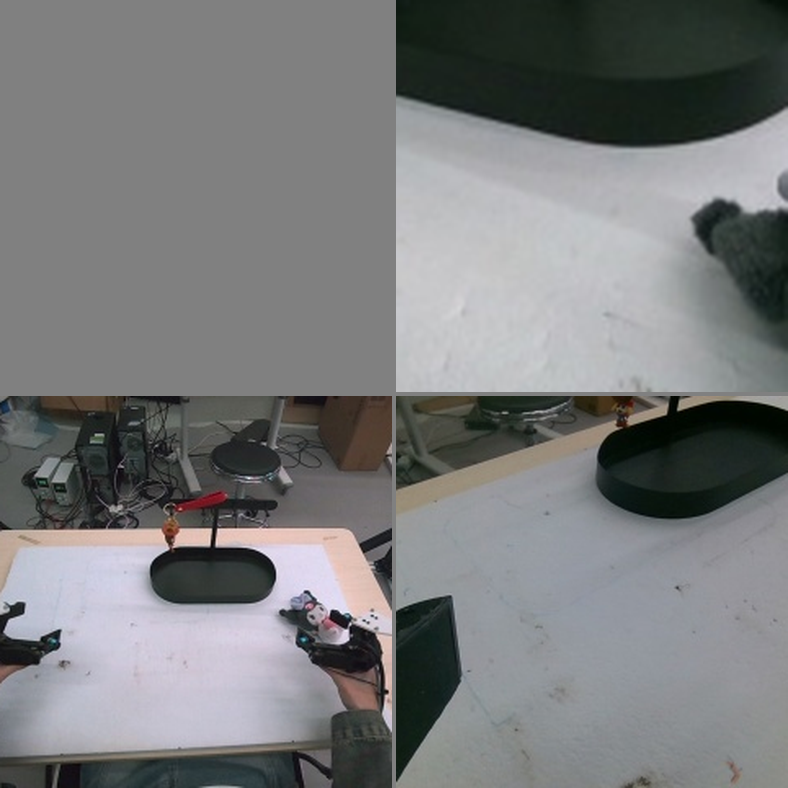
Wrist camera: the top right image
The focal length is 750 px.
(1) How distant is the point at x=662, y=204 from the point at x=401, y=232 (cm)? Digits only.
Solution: 8.9
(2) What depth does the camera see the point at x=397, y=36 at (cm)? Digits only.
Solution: 35.7
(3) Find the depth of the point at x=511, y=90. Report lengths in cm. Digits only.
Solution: 28.1
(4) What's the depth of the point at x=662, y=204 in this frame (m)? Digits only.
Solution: 0.253
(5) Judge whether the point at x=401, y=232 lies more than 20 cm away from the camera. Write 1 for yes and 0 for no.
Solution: 1
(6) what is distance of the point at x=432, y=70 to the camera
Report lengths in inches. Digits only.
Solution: 11.6
